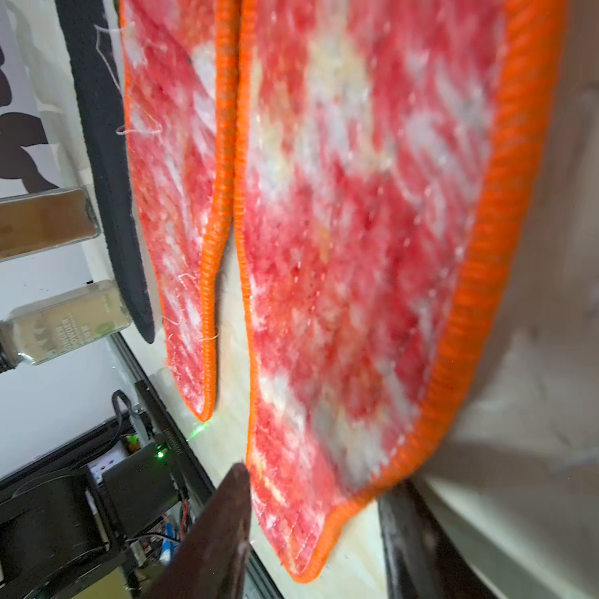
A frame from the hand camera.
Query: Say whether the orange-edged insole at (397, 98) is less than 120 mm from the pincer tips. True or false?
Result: True
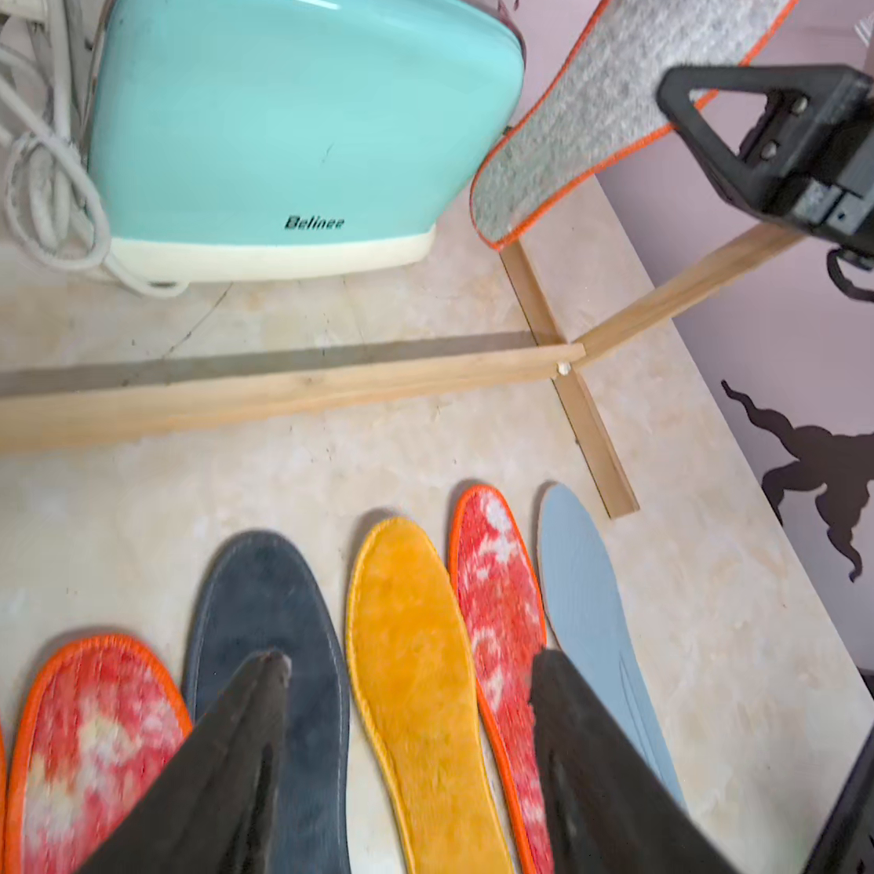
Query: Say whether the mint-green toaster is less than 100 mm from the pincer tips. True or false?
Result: False
